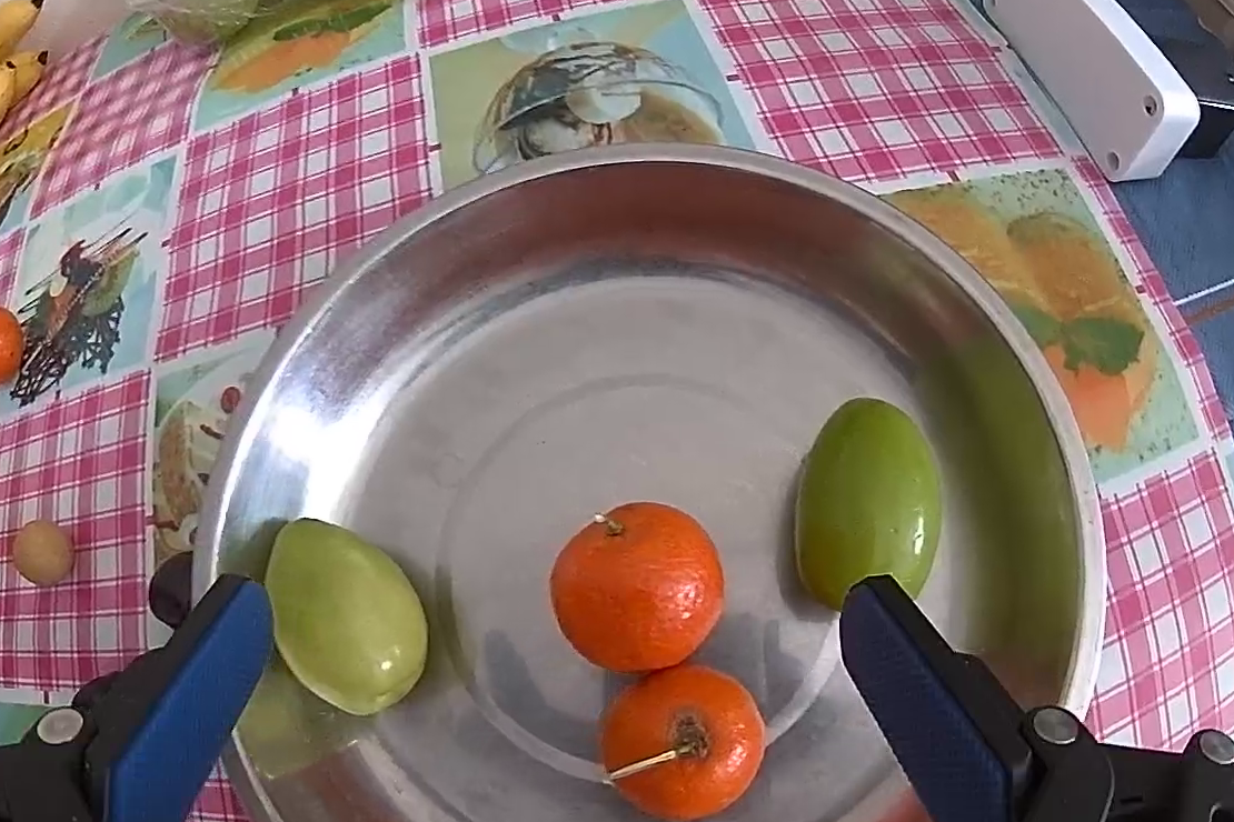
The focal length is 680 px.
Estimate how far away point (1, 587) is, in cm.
21.4
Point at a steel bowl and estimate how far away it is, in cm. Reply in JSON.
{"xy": [583, 332], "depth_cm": 20.7}
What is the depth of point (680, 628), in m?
0.140
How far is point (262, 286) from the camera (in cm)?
24.2
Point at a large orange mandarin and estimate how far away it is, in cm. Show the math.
Pixel: (638, 583)
Edge pixels: (577, 650), (700, 527)
Span in pixels = √((700 - 577)² + (650 - 527)²) = 174 px
Physical span ≈ 4.0 cm
Distance = focal length · physical span / span in pixels = 680 · 4.0 / 174 = 15.6 cm
